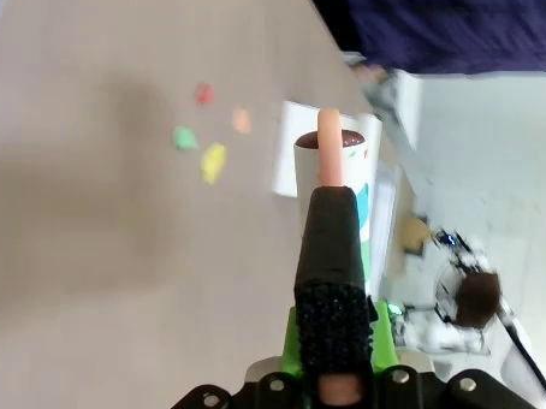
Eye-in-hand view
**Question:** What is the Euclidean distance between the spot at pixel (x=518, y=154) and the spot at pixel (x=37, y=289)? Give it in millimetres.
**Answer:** Approx. 4526 mm.

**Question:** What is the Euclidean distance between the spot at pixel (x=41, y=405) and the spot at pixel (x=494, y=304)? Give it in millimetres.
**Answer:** Approx. 954 mm.

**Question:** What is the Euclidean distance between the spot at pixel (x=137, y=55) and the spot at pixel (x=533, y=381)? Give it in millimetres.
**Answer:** Approx. 1216 mm.

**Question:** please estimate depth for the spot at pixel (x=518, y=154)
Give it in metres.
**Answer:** Approx. 3.873 m.

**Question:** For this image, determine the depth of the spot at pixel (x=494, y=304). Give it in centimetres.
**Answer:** Approx. 89.6 cm.

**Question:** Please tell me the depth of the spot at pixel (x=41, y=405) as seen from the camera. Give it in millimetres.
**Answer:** Approx. 206 mm.

